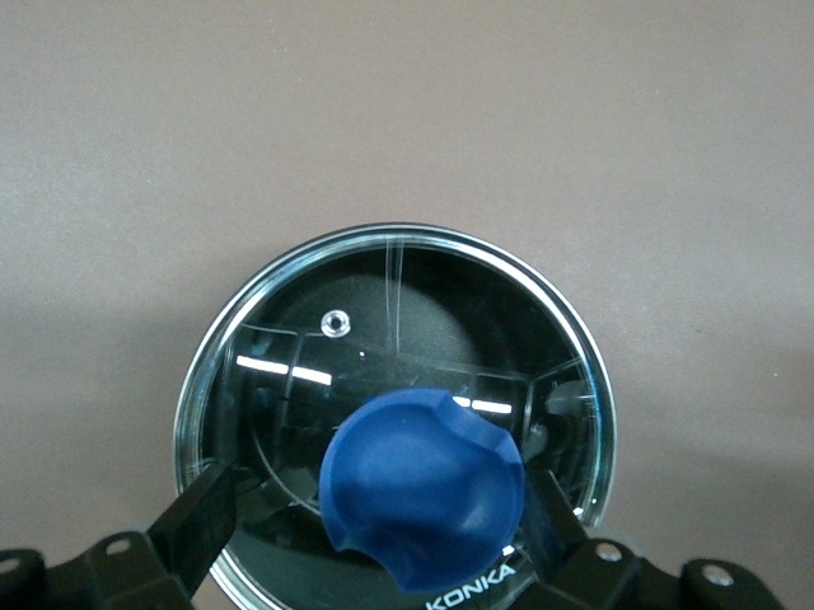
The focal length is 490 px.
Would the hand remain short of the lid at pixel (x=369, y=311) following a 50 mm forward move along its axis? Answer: Yep.
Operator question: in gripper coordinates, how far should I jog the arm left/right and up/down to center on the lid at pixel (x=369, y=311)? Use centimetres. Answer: Left 1.2 cm, up 5.2 cm.
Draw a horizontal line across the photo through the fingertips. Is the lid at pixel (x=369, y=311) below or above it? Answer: Above.
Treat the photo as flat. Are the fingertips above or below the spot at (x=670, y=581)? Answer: Above.
